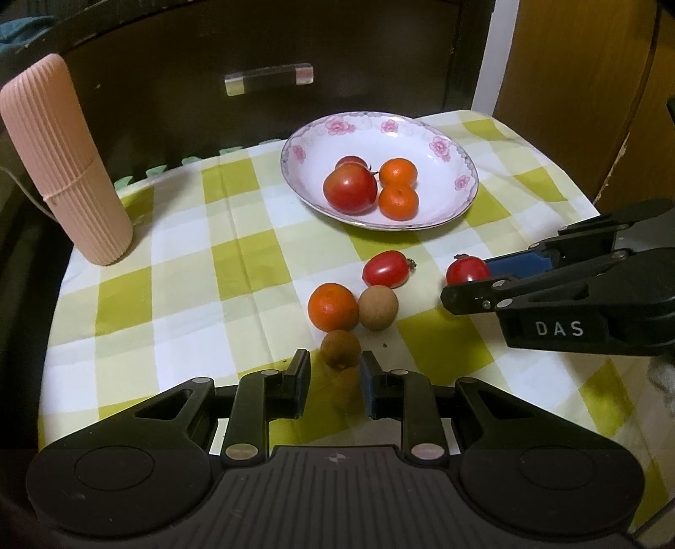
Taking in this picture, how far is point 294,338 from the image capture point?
0.688ft

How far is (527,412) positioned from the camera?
0.070 meters

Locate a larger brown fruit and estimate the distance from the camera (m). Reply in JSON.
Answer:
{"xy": [378, 307], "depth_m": 0.203}

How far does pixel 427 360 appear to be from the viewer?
204mm

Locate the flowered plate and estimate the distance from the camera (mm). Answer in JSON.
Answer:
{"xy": [295, 144], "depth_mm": 288}

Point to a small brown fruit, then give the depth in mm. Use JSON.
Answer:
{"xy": [341, 347], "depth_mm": 187}

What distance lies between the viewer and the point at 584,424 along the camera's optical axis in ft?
0.553

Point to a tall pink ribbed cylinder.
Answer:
(63, 161)

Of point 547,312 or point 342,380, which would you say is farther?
point 342,380

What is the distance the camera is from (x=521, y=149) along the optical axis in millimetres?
337

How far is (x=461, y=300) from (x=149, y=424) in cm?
15.7

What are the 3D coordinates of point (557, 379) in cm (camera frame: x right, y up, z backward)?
(16.8, -7.1, -19.1)

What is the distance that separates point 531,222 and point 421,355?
0.196 m

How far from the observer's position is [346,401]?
0.187 m

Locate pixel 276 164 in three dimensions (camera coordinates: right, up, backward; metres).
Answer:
(-0.064, 0.130, -0.313)

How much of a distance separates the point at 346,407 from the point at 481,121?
410 millimetres

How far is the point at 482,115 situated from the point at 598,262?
382 mm

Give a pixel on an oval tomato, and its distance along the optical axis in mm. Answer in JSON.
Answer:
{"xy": [386, 268], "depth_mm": 220}

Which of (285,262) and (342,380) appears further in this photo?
(285,262)

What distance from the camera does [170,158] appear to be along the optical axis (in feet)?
1.021

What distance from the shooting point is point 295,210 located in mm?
277

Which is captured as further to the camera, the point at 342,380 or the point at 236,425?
the point at 342,380
